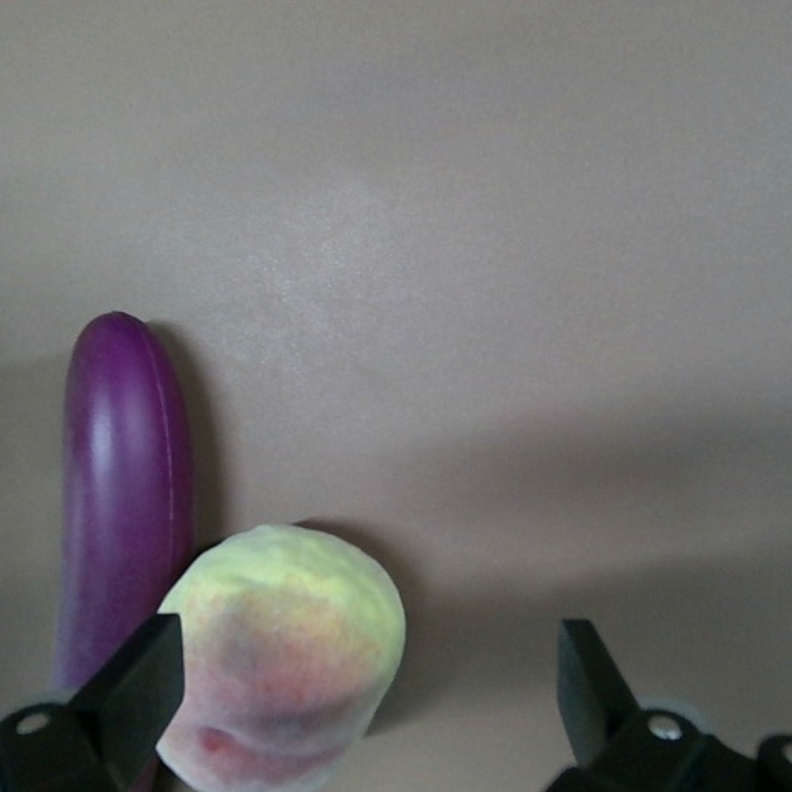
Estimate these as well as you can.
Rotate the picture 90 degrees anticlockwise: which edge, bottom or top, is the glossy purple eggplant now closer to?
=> Bottom
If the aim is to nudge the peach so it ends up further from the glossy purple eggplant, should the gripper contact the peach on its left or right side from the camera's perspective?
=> Left
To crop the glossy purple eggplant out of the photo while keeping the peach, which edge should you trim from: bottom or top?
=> Top
